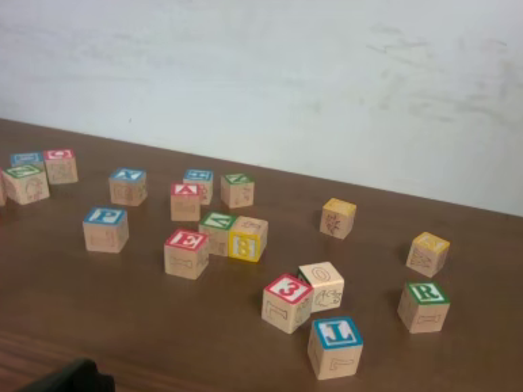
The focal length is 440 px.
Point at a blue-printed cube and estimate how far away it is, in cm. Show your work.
Location: (107, 224)
Edges: (105, 208), (105, 251)
Size in pixels = 251 − 208 = 43 px
Physical size ≈ 4.1 cm
Distance from the camera = focal length × physical size / size in pixels = 440 × 4.1 / 43 = 42.0 cm
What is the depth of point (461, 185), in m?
0.612
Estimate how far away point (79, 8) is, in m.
0.571
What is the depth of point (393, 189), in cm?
62.8
